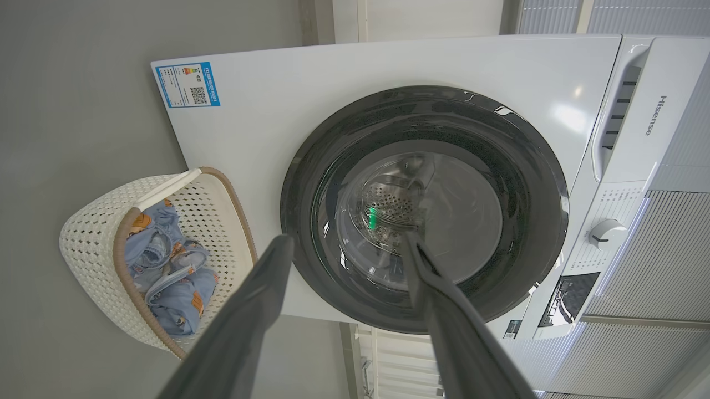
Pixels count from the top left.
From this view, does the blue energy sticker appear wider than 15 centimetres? no
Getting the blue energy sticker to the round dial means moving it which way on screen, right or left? right
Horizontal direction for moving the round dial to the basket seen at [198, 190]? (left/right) left
